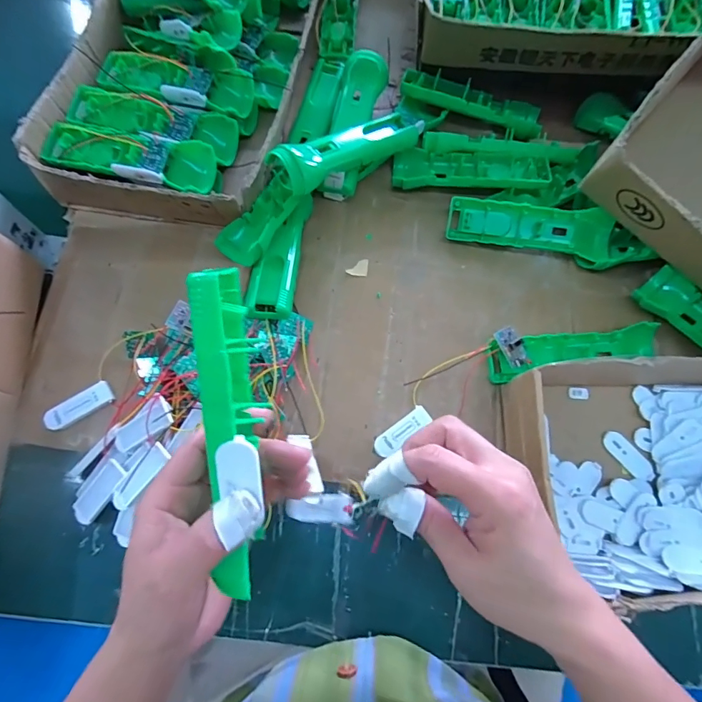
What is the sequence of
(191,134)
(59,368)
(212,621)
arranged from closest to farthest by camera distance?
1. (212,621)
2. (59,368)
3. (191,134)

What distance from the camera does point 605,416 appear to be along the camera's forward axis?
1.299ft

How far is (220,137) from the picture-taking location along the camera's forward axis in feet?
1.487

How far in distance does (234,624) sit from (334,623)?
0.258 feet

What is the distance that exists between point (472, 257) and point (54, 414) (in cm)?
42.2

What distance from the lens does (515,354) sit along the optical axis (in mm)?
395

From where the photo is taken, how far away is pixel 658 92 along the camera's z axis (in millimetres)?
354

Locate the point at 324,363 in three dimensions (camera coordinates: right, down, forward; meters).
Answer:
(-0.025, 0.012, 0.410)

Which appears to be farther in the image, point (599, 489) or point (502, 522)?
point (599, 489)

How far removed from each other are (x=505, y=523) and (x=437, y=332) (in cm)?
24.2

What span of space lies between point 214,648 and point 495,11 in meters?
0.775

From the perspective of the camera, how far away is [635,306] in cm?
43.0

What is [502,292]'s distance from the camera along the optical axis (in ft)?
1.441

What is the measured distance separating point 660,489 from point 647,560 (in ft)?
0.197

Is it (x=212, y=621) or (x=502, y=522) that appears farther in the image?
(x=212, y=621)

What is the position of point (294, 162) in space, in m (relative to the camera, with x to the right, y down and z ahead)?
(-0.050, -0.167, 0.383)

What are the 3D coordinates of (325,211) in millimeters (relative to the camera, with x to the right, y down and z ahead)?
(-28, -152, 472)

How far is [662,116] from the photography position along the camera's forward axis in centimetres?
42.4

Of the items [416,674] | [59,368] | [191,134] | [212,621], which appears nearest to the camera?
[212,621]

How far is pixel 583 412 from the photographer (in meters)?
0.398

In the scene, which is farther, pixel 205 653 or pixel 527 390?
pixel 205 653

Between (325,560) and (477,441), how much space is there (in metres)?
0.197

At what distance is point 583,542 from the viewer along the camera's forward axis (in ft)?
1.162
